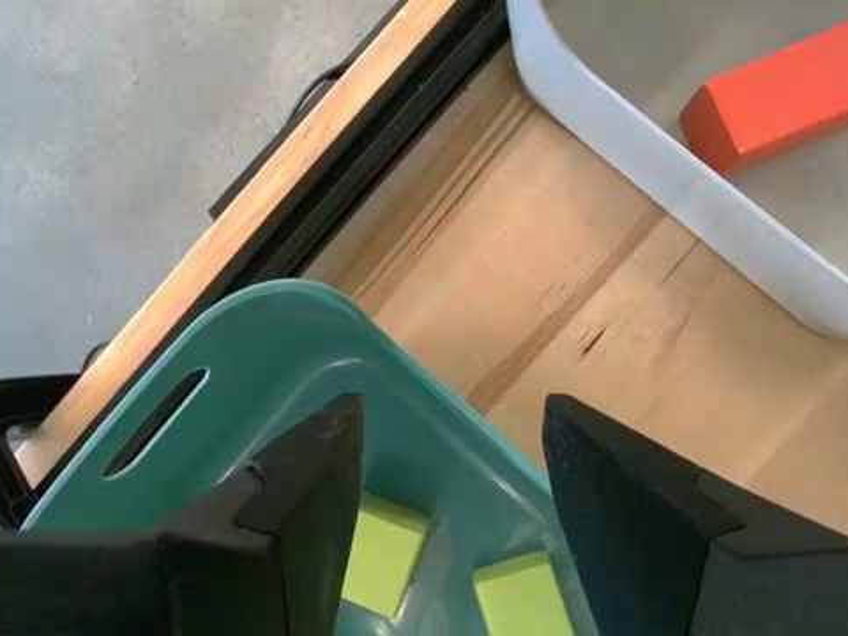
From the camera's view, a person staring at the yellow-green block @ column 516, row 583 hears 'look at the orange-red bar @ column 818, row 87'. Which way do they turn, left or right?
right
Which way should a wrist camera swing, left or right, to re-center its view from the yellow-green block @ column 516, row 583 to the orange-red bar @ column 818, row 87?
right
